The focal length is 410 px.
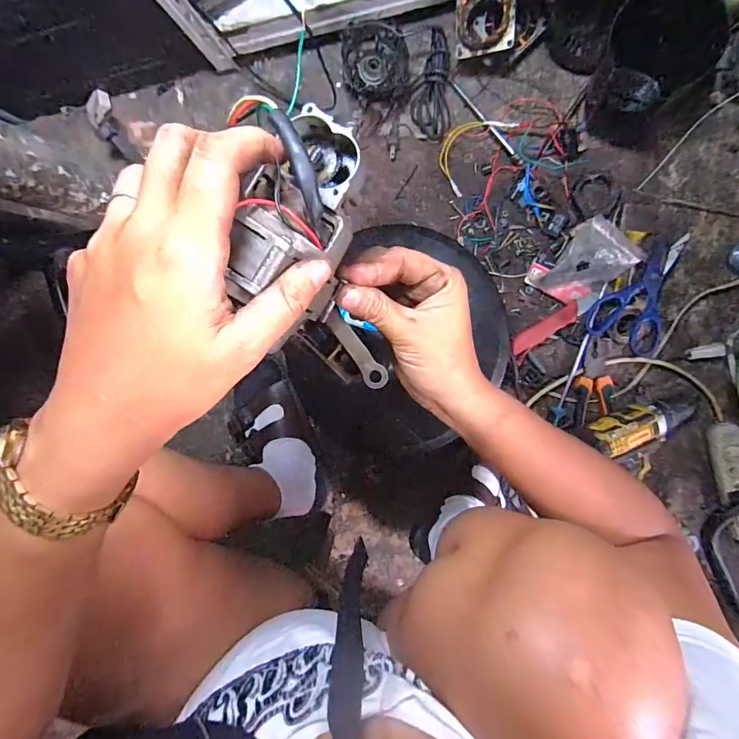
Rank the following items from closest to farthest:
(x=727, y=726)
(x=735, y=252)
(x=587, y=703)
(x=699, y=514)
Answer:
1. (x=587, y=703)
2. (x=727, y=726)
3. (x=735, y=252)
4. (x=699, y=514)

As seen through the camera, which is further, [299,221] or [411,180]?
[411,180]

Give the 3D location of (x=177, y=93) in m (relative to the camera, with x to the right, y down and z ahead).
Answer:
(-0.294, -0.425, 0.619)

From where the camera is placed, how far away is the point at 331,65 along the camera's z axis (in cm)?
59.1

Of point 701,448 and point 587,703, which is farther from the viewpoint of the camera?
point 701,448

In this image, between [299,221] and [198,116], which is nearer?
[299,221]

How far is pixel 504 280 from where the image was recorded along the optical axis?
60.5cm

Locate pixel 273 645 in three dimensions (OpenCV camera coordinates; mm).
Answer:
(-77, 221, 347)

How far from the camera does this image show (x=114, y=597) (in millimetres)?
294

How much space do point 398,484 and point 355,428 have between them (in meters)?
0.121

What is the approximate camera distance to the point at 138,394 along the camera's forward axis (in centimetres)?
16.8

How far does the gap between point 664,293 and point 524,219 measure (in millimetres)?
233

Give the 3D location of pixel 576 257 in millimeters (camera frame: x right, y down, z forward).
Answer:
(281, -154, 546)

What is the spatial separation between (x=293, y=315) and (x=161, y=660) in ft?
1.023

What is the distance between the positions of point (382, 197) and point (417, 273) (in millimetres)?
389

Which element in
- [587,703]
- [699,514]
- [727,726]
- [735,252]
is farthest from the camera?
[699,514]

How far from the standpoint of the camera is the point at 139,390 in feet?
0.551

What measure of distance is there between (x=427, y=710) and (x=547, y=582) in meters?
0.097

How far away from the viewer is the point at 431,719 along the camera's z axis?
0.227 m

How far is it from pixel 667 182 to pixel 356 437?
601 millimetres

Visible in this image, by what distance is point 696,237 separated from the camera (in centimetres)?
57.0

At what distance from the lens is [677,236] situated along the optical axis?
570 millimetres

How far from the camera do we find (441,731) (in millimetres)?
222
